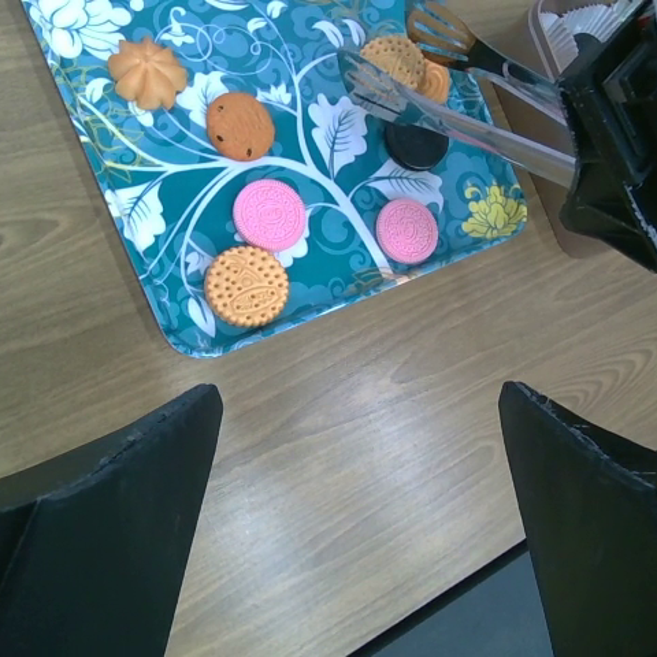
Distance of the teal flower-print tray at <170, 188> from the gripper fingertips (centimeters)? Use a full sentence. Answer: The teal flower-print tray sits 22.0 cm from the gripper's fingertips.
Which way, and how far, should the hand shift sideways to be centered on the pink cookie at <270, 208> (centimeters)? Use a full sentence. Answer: Compared with the fingertips, the pink cookie at <270, 208> sits off to the side by 5.5 cm to the left.
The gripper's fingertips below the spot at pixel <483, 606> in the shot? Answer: No.
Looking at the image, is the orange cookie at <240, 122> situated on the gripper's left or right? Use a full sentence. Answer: Aligning the TCP with the orange cookie at <240, 122> requires a shift to the left.
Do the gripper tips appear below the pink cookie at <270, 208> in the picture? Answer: Yes.
